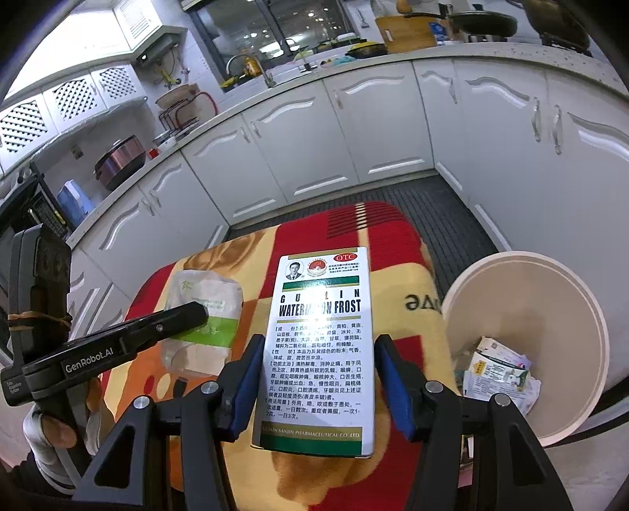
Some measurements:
Q1. Is there a white medicine box in view? (Y/N)
A1. Y

Q2. From where this photo was taken, how far away is the spot at (293,181)? Answer in a sentence.
A2. The spot at (293,181) has a depth from the camera of 134.9 centimetres.

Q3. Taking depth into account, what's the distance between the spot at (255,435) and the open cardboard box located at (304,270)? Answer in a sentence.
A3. I don't see an open cardboard box.

Q4. Judging from the image, how far is the spot at (323,381) from the spot at (216,146)? Answer in a sentence.
A4. The spot at (216,146) lies at a distance from the spot at (323,381) of about 146.4 centimetres.

